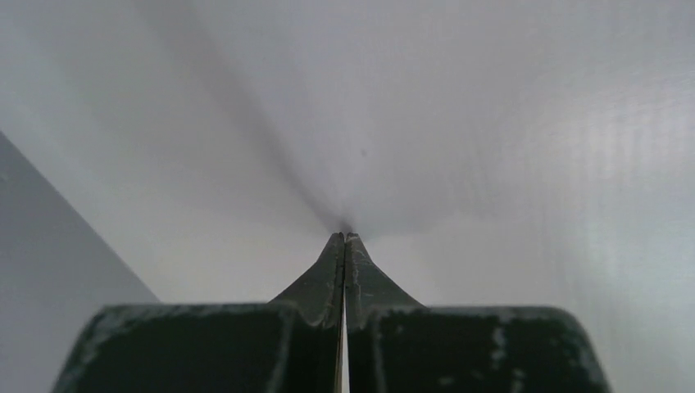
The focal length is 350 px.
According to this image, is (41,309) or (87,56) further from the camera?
(41,309)

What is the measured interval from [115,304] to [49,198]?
9.3 cm

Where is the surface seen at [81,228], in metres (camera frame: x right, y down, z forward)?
(-0.166, 0.019, 0.217)

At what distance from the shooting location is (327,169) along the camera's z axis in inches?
5.37

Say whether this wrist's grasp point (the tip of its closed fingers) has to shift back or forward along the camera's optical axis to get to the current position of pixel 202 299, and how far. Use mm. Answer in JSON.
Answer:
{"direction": "forward", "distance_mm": 71}

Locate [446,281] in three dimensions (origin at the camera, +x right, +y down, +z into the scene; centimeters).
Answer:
(4.2, 3.6, 15.2)

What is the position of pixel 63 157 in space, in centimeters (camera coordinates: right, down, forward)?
(-14.6, -2.1, 17.8)

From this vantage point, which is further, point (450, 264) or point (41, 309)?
point (41, 309)

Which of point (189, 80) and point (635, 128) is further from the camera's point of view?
point (189, 80)

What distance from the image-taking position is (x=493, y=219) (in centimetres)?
12.8

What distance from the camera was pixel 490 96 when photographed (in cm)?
10.5

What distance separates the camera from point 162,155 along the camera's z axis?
0.157 meters

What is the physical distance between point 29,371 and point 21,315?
34 mm

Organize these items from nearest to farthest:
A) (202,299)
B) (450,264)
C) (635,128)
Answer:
(635,128) → (450,264) → (202,299)

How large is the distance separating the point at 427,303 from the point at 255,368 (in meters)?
0.145

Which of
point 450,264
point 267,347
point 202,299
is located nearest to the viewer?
point 267,347

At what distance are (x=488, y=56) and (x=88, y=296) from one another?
0.958 feet

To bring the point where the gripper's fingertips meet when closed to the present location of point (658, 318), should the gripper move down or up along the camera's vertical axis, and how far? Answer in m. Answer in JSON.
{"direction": "down", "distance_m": 0.028}

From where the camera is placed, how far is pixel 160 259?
0.681 ft

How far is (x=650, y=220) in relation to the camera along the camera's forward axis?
0.113 m

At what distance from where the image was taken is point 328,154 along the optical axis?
5.21 inches

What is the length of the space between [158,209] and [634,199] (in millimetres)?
201

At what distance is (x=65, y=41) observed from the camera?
13.6 centimetres

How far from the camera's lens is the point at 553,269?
134 mm

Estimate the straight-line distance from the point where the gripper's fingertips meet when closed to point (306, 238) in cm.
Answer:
2.2

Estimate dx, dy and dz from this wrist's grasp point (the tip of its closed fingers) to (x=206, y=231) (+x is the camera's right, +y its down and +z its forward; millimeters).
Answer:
(-71, -1, 30)
